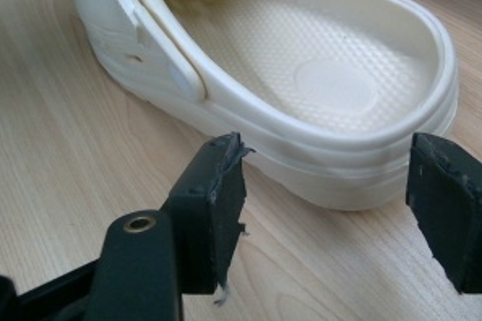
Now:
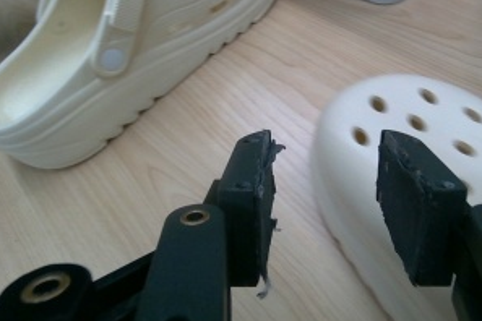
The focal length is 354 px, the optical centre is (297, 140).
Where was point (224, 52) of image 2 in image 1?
hidden
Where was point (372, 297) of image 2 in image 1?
out of view
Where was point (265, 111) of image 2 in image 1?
hidden
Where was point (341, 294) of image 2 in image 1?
out of view
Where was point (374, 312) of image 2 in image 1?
out of view
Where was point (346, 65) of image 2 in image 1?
out of view
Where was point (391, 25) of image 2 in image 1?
out of view
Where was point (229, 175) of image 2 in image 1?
on the gripper
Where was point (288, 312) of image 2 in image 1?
out of view
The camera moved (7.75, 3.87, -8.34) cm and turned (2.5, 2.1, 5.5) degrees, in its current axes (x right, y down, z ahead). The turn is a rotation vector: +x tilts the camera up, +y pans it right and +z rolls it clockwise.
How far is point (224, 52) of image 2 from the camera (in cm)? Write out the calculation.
In image 1: hidden, so can't triangulate
Depth by eye ~ 29.5 cm
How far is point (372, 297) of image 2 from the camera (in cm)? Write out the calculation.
In image 1: out of view, so can't triangulate
Depth by eye ~ 18.2 cm
